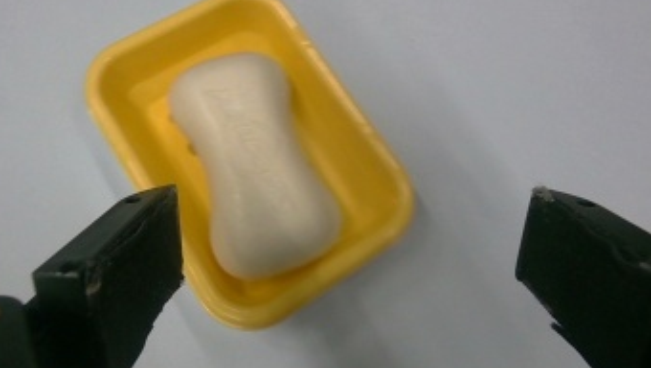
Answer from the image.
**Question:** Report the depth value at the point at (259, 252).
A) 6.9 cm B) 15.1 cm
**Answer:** B)

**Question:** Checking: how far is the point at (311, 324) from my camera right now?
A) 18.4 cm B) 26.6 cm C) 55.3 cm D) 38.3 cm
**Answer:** A)

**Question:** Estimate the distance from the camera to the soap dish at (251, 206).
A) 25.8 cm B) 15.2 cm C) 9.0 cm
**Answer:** B)

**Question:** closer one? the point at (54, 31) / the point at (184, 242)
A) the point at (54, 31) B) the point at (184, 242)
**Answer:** B)

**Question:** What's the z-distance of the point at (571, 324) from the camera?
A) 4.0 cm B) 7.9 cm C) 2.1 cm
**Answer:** B)

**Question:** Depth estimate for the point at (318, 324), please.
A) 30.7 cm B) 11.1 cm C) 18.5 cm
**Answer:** C)

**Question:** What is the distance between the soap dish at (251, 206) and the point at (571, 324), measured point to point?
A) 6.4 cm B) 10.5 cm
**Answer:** B)

